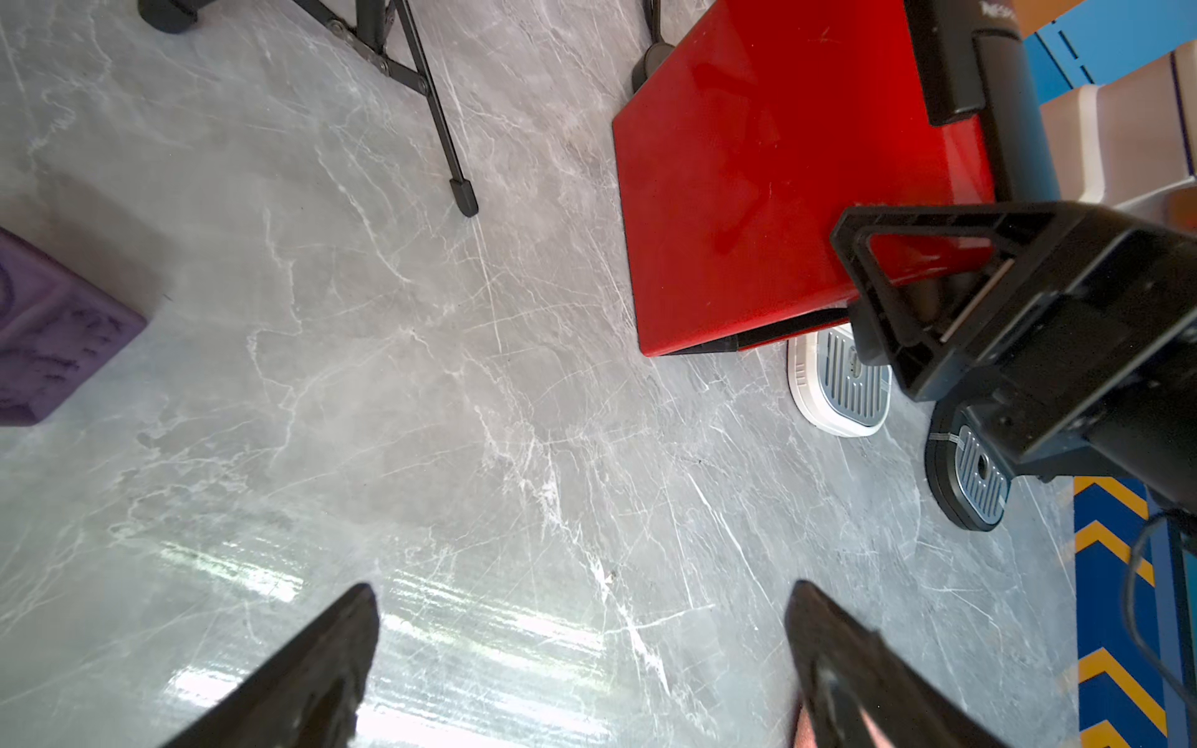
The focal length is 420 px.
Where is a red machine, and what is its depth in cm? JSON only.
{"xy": [775, 128], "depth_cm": 21.5}
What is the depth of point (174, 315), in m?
0.198
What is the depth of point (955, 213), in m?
0.147
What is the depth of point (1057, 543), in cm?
55.9
